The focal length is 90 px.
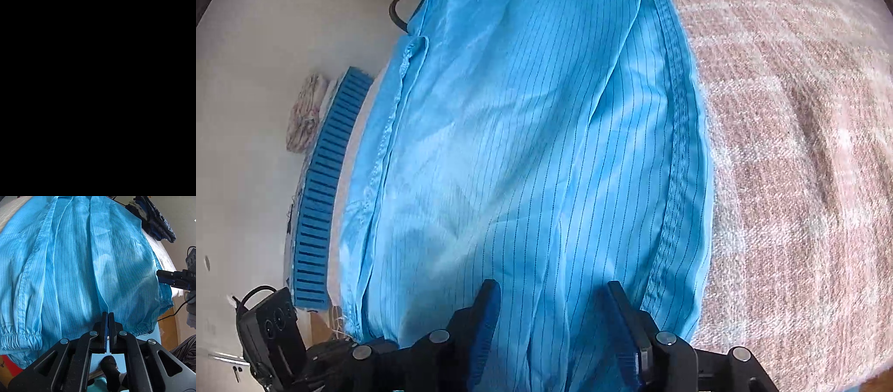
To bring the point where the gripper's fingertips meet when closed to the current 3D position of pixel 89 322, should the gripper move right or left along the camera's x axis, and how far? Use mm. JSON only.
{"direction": "left", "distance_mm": 24}

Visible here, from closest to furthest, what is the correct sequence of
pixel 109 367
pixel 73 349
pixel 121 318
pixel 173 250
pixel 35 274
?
pixel 73 349 → pixel 35 274 → pixel 121 318 → pixel 109 367 → pixel 173 250

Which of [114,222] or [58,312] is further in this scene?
[114,222]

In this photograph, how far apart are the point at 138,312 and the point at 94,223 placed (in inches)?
8.52

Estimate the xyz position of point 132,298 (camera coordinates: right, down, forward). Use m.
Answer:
(0.057, 0.007, 0.147)

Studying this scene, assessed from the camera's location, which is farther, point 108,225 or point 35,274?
point 108,225

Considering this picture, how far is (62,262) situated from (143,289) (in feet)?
0.464

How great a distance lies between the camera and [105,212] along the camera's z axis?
22.8 centimetres

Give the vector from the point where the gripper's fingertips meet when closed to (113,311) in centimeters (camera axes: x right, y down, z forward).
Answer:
(0.9, -0.7, 0.1)

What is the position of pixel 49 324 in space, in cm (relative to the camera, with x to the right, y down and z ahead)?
(-5.0, 3.0, 8.2)

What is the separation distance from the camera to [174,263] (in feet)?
2.690

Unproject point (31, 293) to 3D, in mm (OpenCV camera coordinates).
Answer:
(-69, 0, 78)

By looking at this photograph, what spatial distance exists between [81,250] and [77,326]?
0.115 m

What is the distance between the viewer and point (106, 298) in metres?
0.134

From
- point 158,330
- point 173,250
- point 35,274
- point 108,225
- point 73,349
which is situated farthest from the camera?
point 173,250

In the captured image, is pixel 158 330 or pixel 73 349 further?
pixel 158 330

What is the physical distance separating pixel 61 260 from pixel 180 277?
0.229m

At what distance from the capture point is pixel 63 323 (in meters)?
0.100

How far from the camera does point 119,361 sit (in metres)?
0.418

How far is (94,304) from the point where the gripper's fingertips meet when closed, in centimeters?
2.6

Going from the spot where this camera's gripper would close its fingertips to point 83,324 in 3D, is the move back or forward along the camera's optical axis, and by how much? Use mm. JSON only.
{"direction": "back", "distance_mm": 21}

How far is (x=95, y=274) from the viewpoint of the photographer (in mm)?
135

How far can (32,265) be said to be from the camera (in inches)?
3.33

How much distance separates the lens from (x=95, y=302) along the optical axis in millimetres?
126

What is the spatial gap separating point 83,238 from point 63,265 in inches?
2.78

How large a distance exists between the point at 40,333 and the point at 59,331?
0.072ft

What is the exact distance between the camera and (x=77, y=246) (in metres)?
0.140
